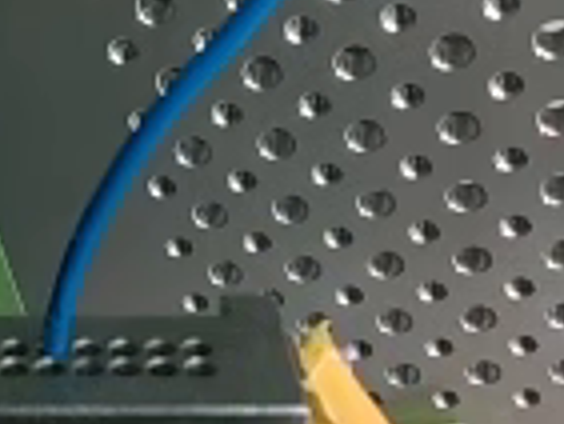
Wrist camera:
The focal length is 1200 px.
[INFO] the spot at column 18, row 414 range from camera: 0.11 meters.
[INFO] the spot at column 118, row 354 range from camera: 0.12 meters.
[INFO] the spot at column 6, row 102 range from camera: 0.29 meters.
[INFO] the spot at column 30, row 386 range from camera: 0.11 meters.
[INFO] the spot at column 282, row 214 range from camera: 0.31 meters.
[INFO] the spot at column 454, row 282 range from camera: 0.31 meters.
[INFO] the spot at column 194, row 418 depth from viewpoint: 0.11 meters.
